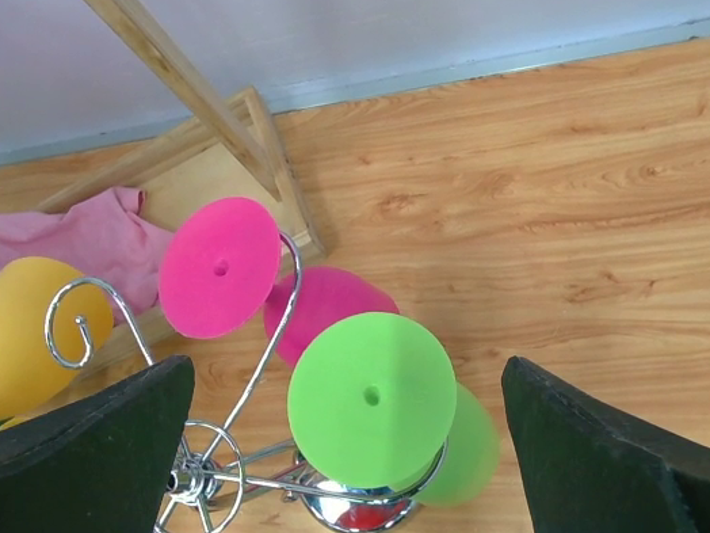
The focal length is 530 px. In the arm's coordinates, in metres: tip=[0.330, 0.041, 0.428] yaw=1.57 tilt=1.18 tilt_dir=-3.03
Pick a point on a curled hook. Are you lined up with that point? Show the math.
Curled hook: pixel (103, 285)
Where the gripper would land, going straight down: (400, 402)
Gap right in the picture ≈ -0.160 m
Gap up in the picture ≈ 0.066 m
Picture right, in the arm's axes = (cos(yaw), sin(yaw)) = (cos(1.57), sin(1.57)) = (0.001, 1.000)
Picture up, in the arm's axes = (-sin(yaw), cos(yaw)) = (-1.000, 0.001)
Move = gap right × picture right + gap up × picture up = -0.160 × (0.001, 1.000) + 0.066 × (-1.000, 0.001) = (-0.066, -0.160) m
Target = tip + move = (0.330, 0.041) + (-0.066, -0.160) = (0.264, -0.119) m
Length of the move = √((-0.066)² + (-0.160)²) = 0.173 m
Lined up (within 0.02 m)? 0.173 ≥ 0.02, so no
